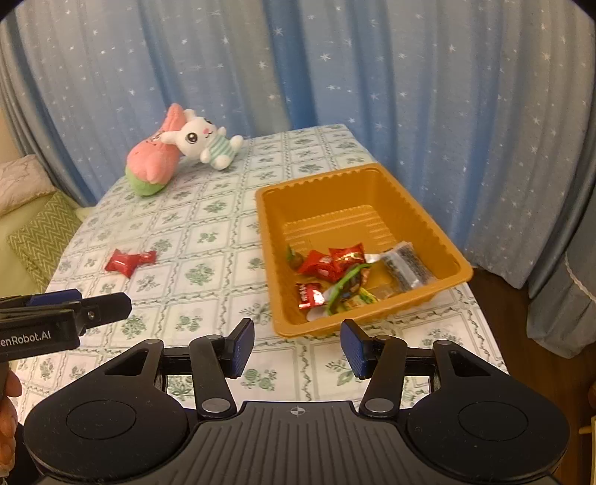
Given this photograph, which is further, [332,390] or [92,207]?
[92,207]

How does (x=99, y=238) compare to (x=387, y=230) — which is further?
(x=99, y=238)

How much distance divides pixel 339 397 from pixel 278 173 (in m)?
0.48

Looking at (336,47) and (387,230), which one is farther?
(336,47)

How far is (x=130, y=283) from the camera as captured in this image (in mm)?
432

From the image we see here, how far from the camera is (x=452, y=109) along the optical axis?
66.8cm

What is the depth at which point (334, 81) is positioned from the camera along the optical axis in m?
0.72

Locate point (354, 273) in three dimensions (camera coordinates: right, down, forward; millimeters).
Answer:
(70, 18, 333)

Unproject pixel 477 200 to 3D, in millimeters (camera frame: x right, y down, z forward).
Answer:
(742, -239, 959)

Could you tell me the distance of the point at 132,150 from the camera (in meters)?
0.60

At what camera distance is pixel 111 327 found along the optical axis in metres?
0.37

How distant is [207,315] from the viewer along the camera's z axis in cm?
35.9

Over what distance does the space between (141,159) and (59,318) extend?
0.60m

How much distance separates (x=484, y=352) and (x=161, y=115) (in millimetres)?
1178

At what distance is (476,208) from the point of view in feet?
3.26

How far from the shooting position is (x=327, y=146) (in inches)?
26.12

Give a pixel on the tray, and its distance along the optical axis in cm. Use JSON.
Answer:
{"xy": [268, 239], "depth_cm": 35.2}

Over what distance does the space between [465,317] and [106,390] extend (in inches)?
13.62
